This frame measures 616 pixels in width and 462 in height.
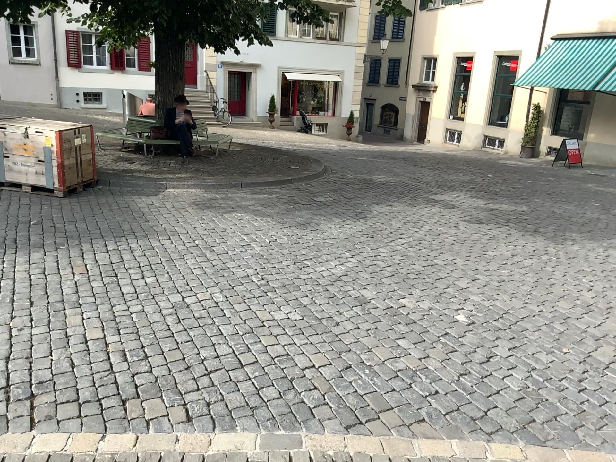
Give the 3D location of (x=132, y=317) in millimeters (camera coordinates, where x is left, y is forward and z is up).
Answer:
(1400, 4211, -709)

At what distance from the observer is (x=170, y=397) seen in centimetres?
328

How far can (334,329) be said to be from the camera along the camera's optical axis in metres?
4.25

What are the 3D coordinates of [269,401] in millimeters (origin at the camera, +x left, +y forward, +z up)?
(215, 3303, -1098)

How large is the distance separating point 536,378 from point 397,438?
4.47 feet

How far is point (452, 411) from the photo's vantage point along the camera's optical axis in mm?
3346

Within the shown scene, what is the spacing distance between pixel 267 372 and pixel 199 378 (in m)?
0.46

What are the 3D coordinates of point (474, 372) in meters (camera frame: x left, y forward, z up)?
(-1.26, 3.78, -1.04)

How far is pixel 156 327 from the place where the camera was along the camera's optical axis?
4086 millimetres

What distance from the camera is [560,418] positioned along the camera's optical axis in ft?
11.0

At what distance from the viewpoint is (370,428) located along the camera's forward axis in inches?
123

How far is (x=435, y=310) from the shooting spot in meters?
4.70

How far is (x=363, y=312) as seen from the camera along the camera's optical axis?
15.0 feet

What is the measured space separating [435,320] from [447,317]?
0.44ft

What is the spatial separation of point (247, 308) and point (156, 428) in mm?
1642

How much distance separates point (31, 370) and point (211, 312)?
144cm

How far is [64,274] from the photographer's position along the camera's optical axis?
16.1 feet
